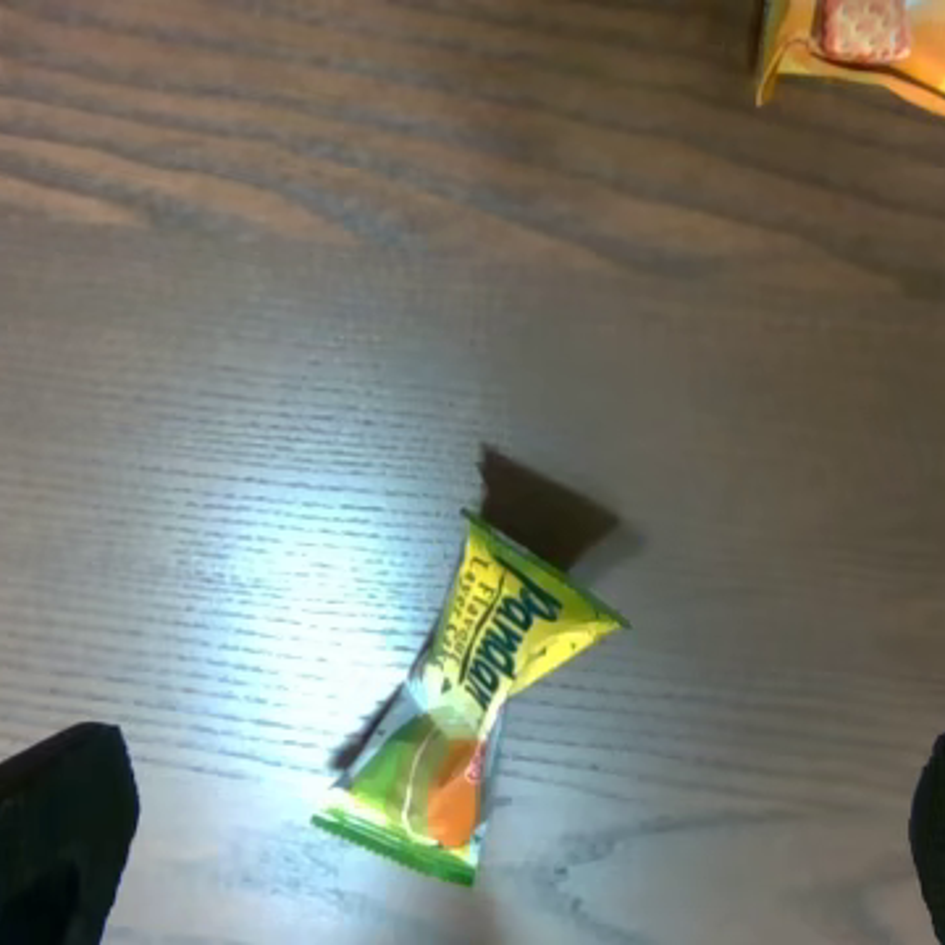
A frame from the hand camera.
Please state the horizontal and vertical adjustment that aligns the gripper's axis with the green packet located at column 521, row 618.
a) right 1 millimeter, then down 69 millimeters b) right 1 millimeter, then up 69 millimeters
a
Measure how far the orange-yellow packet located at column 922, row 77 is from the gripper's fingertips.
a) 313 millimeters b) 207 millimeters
b
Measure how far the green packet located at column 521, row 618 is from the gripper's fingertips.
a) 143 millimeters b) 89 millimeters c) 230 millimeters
a
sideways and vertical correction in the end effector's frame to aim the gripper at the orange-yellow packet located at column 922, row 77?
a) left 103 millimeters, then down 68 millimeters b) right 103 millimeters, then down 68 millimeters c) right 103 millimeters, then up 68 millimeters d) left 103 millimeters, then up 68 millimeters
c
